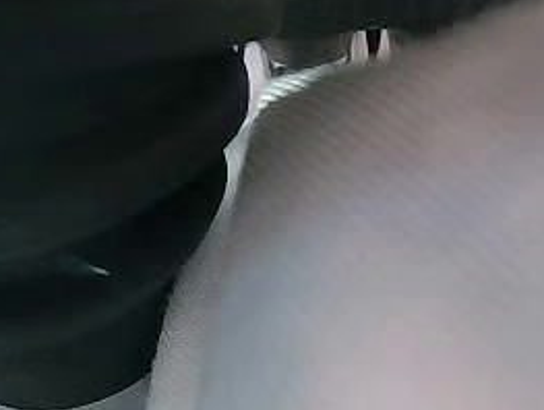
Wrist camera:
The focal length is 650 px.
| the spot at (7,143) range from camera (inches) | 2.4 |
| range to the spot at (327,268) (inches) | 2.9 |
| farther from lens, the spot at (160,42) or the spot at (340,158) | spot at (340,158) |
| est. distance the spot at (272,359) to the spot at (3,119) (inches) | 1.4 |
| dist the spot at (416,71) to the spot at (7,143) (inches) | 1.8 |
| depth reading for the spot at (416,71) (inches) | 3.1 |
